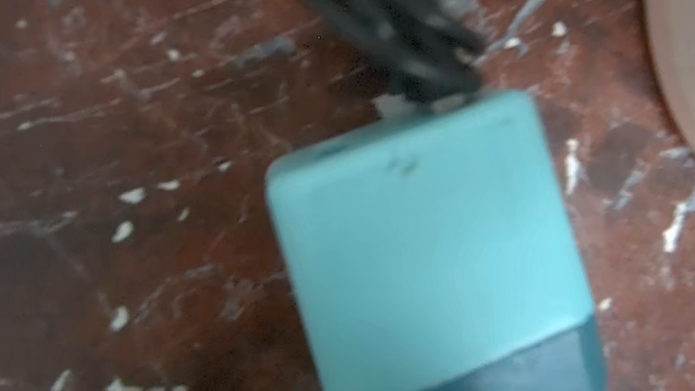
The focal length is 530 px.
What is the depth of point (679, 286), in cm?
11.1
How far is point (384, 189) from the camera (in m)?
0.071
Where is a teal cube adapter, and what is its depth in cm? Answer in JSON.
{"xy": [424, 231], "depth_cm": 7.2}
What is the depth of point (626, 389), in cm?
11.3
